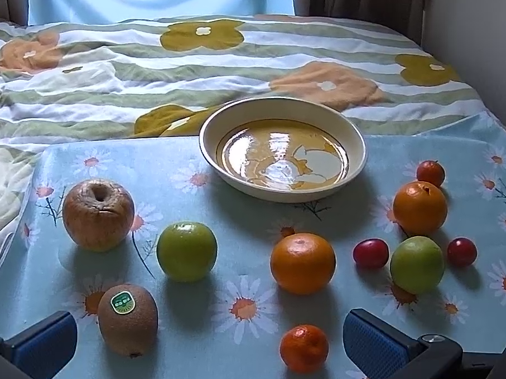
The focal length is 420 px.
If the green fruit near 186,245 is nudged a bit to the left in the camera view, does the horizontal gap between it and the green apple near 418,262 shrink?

no

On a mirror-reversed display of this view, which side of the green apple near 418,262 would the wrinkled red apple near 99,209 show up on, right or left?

right

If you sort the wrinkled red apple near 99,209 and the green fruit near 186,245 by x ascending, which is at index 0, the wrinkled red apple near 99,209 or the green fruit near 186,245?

the wrinkled red apple

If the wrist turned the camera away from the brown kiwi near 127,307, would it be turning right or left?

right

